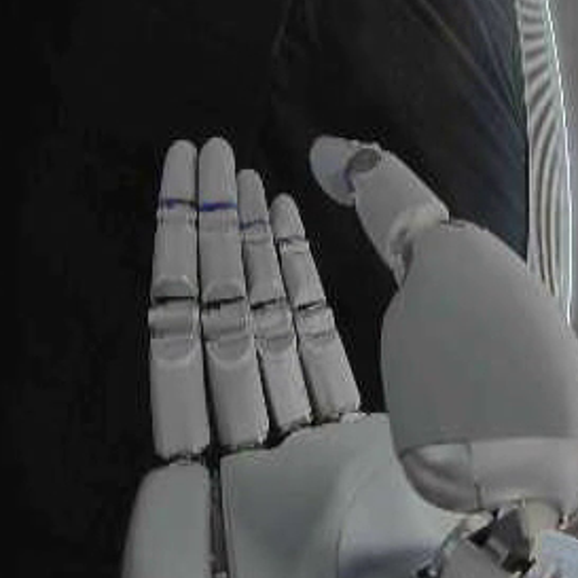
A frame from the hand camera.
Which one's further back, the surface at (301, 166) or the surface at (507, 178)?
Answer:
the surface at (507, 178)
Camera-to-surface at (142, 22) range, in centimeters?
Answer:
43.7 centimeters
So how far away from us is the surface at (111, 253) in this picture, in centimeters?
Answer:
45.3 centimeters
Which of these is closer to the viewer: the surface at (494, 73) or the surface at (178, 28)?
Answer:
the surface at (178, 28)
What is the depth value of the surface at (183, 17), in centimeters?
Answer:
46.3 centimeters
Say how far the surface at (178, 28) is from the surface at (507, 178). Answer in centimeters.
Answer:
117.1 centimeters
